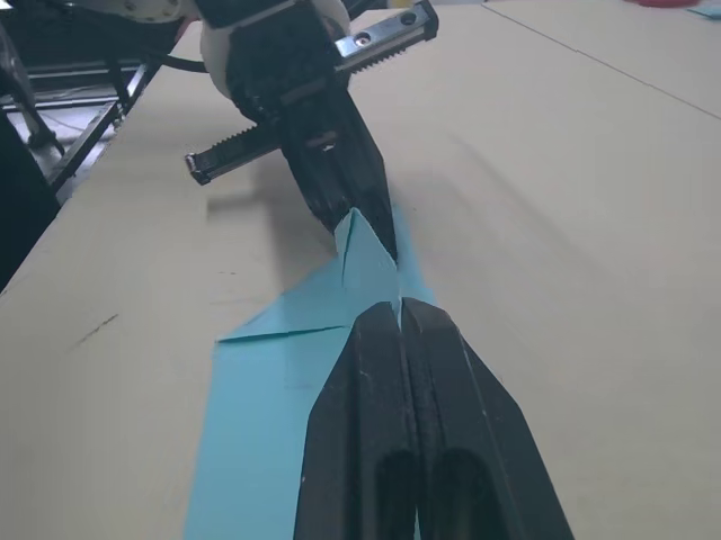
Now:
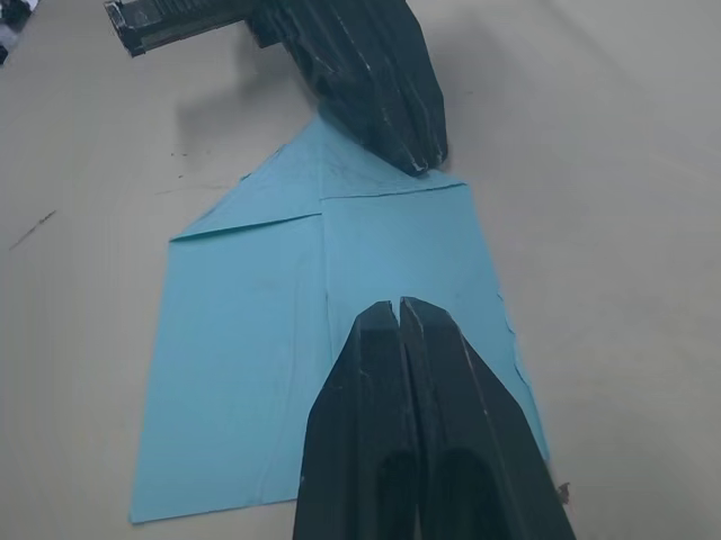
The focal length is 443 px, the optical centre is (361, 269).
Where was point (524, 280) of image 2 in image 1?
[497, 367]
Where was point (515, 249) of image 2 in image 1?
[489, 342]
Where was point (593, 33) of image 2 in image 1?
[547, 188]
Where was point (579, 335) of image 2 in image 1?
[543, 413]
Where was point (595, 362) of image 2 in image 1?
[557, 435]
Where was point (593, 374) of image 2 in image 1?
[555, 444]
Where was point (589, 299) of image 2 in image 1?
[550, 384]
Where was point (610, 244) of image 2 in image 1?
[565, 343]
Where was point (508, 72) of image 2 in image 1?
[482, 211]
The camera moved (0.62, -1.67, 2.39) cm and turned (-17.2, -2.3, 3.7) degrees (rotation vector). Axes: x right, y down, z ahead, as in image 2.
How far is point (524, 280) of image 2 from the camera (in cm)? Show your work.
Same point in image 1: (497, 367)
Lens distortion: small
With the camera's turn undone = (497, 367) rotated by (17.2, 2.3, -3.7) degrees = (516, 223)
Parallax in y = 223 - 280 = -57 px
Pixels from centre = 223 - 269 = -46 px
Depth = (focal length * move down - pixels from centre * move ahead) / parallax = (443 * (-1.67) - (-46) * 2.39) / (-57) = (-739.81 - (-109.94)) / (-57) = -629.87 / (-57) = 11.1 cm
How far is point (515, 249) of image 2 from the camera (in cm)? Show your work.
Same point in image 1: (489, 342)
Lens distortion: small
With the camera's turn undone = (489, 342) rotated by (17.2, 2.3, -3.7) degrees = (509, 199)
Parallax in y = 199 - 249 = -50 px
Pixels from centre = 199 - 269 = -70 px
Depth = (focal length * move down - pixels from centre * move ahead) / parallax = (443 * (-1.67) - (-70) * 2.39) / (-50) = (-739.81 - (-167.3)) / (-50) = -572.51 / (-50) = 11.5 cm
